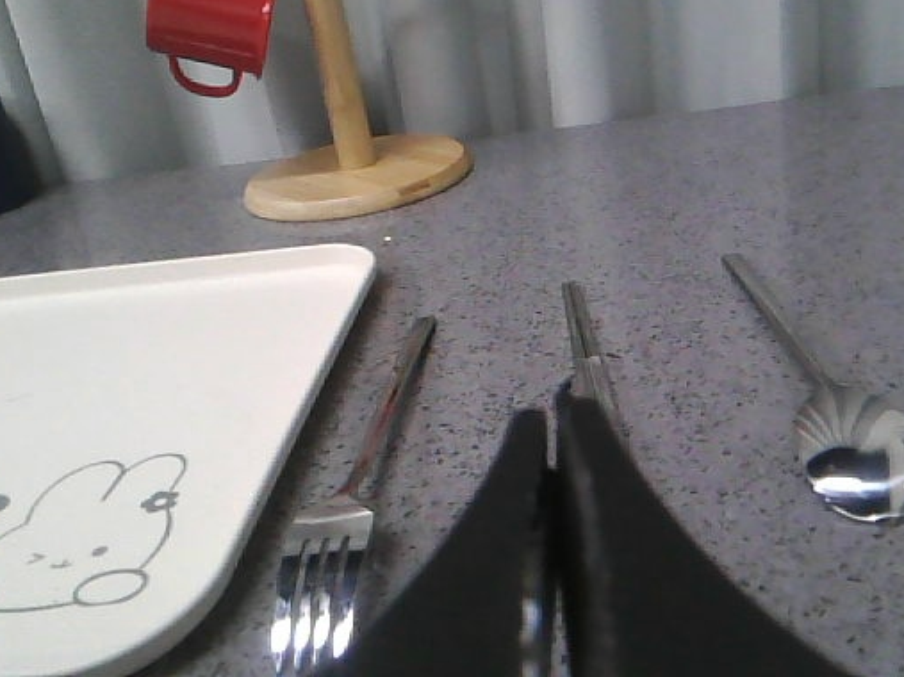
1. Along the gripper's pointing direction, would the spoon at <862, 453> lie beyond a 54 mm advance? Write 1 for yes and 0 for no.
1
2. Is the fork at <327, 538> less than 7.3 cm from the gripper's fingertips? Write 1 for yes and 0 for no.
0
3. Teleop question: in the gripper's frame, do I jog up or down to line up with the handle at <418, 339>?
down
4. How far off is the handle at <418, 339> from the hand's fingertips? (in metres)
0.258 m
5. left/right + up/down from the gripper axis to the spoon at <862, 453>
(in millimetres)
right by 90 mm; down by 81 mm
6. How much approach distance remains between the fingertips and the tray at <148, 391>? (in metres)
0.210 m
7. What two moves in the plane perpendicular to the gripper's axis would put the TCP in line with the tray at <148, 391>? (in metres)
left by 0.162 m; down by 0.114 m
